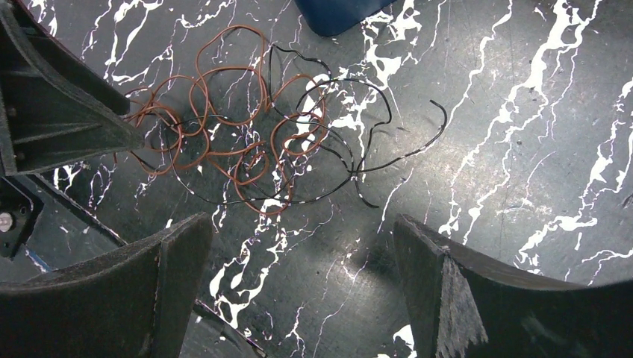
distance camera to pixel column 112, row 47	31 centimeters
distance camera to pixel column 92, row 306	7 centimeters
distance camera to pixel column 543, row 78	21 centimeters
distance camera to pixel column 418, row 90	24 centimeters
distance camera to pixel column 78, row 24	32 centimeters
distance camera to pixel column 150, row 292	9 centimeters
